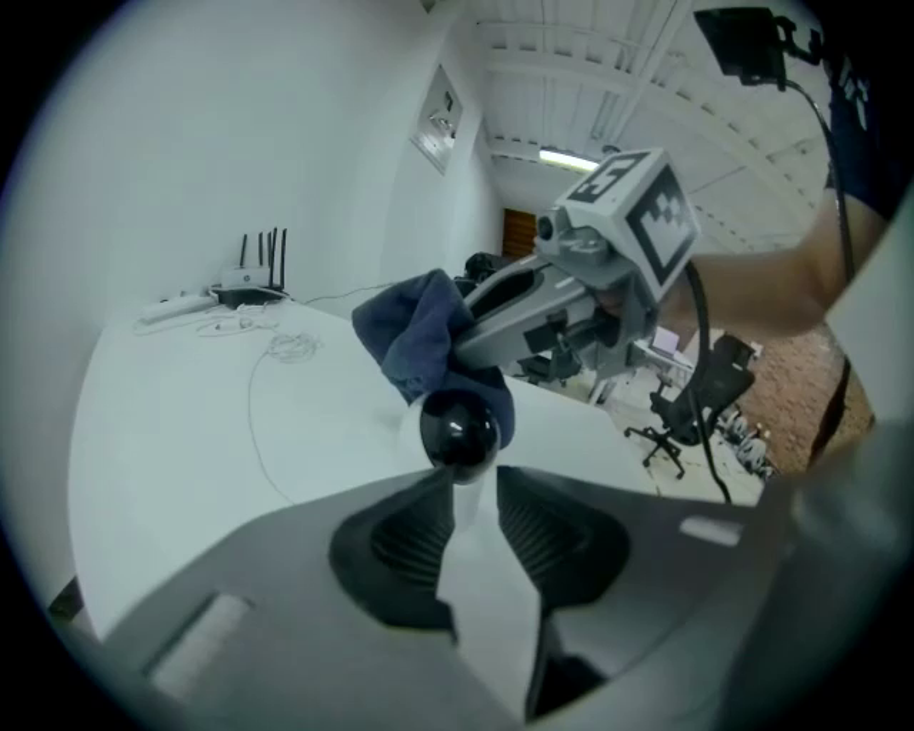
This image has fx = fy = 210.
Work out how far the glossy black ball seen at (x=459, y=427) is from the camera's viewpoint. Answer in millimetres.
around 115 millimetres
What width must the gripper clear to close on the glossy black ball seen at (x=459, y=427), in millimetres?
around 45 millimetres
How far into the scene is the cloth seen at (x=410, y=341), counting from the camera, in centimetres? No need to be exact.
around 11 centimetres
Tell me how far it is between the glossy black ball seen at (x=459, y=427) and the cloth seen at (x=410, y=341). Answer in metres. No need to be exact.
around 0.05 metres
